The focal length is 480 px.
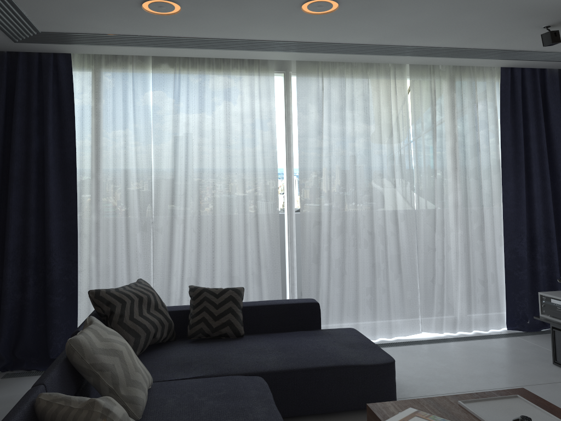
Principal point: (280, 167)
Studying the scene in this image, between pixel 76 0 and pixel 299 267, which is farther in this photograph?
pixel 299 267

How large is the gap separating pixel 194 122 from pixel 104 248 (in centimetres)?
132

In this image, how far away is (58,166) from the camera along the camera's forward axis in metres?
4.02

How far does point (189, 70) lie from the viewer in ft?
14.2

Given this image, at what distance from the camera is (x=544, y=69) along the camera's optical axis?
4903 millimetres

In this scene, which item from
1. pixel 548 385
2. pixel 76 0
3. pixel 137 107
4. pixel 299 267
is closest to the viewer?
pixel 76 0

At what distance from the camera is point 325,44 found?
12.9 ft

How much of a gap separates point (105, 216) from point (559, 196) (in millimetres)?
4314

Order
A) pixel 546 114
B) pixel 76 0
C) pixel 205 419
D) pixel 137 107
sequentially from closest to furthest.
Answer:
pixel 205 419, pixel 76 0, pixel 137 107, pixel 546 114

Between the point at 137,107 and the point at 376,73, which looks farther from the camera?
the point at 376,73

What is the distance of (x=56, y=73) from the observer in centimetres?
409

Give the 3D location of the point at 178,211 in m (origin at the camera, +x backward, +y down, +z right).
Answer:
(-4.24, 0.39, -0.89)

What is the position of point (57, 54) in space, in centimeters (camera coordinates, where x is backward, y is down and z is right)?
(-406, -95, -187)

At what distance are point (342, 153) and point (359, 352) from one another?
1.86 m

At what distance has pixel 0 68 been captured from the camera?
396 centimetres

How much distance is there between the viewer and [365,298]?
4431 millimetres

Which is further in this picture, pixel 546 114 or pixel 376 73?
pixel 546 114

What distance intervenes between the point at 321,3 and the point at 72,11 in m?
1.64

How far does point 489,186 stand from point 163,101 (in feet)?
10.5

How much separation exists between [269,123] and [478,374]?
2.60m

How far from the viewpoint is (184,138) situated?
14.0 feet

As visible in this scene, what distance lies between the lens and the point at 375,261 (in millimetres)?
4421

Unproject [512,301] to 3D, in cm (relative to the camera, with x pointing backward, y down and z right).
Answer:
(-466, 129, 223)
